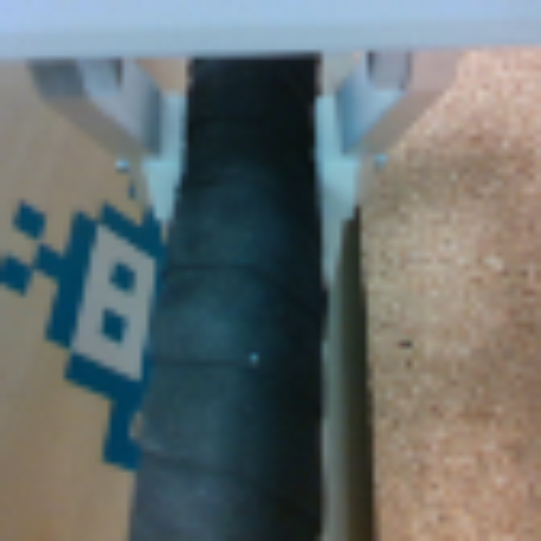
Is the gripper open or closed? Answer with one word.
Open
Give me the direct distance from pixel [447, 421] to the spot near [241, 357].
5.5 in
Is it more than 3.5 in from the camera to the spot near [241, 357]?
yes
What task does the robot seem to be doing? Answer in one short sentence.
It seems to be gripping or lining up with a thick, dark, wrapped bar.
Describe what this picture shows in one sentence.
A long, dark, wrapped bar runs between two pale gripper fingers, with a blue pixel-style design on a light tan surface to the left and a speckled brown surface to the right.
